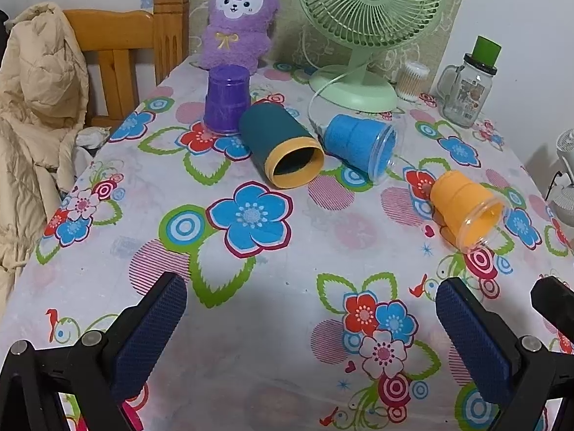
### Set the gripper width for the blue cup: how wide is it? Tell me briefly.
The blue cup is approximately 63 millimetres in width.

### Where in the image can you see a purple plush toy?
[239, 15]

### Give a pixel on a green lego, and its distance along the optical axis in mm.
I don't see any green lego in this image.

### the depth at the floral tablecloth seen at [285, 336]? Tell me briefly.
The camera sees the floral tablecloth seen at [285, 336] at a depth of 210 millimetres.

